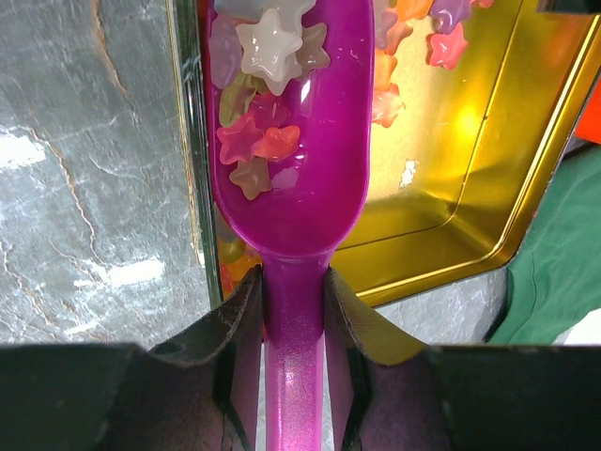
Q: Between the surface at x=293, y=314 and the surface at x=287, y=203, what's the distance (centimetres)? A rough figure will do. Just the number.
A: 4
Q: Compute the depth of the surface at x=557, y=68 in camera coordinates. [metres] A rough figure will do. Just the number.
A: 0.17
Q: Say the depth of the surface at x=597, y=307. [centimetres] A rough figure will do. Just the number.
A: 45
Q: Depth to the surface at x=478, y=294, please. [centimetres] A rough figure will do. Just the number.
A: 34
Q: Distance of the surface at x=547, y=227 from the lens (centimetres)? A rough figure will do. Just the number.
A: 29
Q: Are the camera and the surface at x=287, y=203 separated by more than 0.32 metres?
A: No
